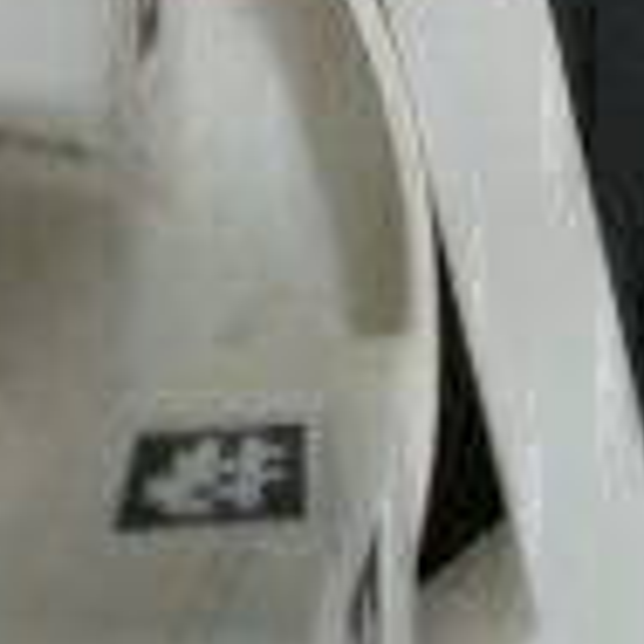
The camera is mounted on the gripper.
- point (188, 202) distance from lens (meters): 0.175
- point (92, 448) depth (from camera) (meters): 0.135
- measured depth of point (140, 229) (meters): 0.176
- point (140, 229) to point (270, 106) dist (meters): 0.024
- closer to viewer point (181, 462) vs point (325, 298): point (181, 462)
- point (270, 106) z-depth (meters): 0.173
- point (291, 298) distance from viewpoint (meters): 0.177
